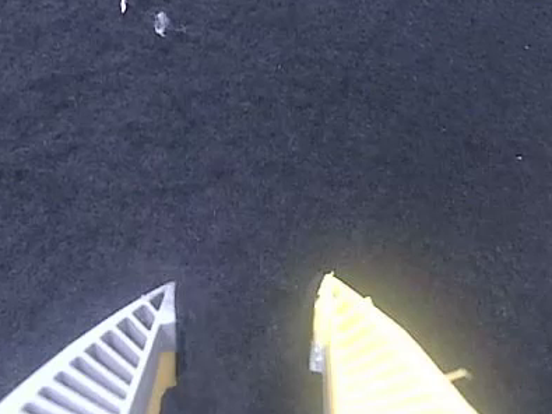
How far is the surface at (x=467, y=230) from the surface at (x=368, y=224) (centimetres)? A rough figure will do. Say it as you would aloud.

three centimetres

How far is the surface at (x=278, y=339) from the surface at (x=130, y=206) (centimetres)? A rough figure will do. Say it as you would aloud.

six centimetres

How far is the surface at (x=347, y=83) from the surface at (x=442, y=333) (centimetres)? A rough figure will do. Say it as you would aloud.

nine centimetres

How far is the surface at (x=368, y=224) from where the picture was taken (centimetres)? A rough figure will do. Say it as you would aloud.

twenty-one centimetres

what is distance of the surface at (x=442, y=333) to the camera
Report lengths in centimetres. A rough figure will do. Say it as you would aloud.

nineteen centimetres

